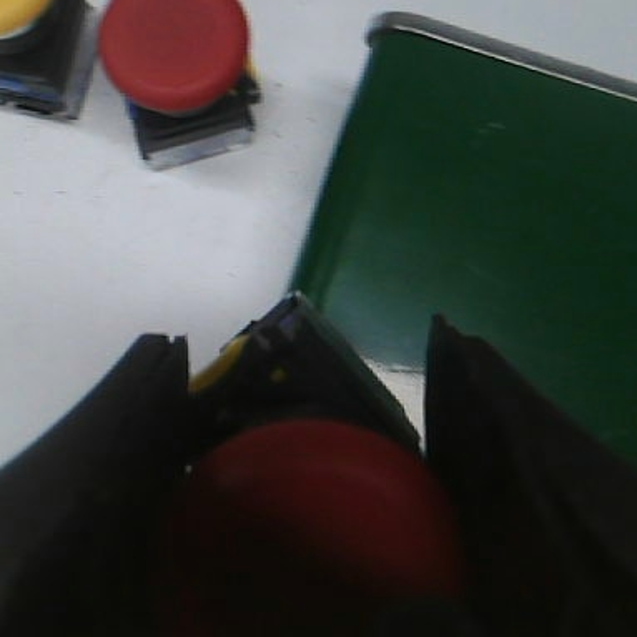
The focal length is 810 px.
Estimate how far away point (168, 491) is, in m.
0.111
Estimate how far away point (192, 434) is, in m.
0.121
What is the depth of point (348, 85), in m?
0.285
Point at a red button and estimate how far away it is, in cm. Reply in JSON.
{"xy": [175, 32], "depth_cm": 20.6}
